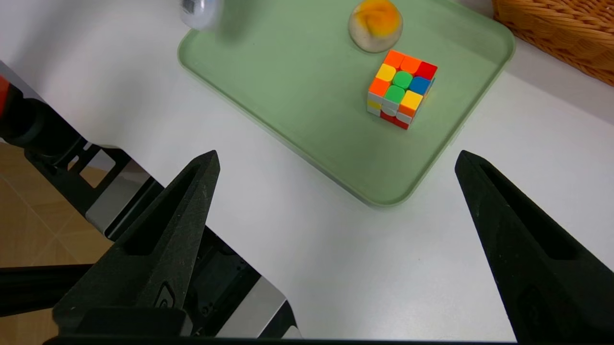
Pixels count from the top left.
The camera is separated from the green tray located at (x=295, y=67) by 42 cm.
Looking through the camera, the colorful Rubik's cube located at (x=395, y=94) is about 33 cm away.
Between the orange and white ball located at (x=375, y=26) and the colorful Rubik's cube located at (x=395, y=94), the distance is 10 cm.
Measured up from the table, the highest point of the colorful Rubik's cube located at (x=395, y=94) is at 6 cm.
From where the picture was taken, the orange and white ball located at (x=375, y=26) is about 37 cm away.
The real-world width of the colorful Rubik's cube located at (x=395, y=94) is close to 6 cm.
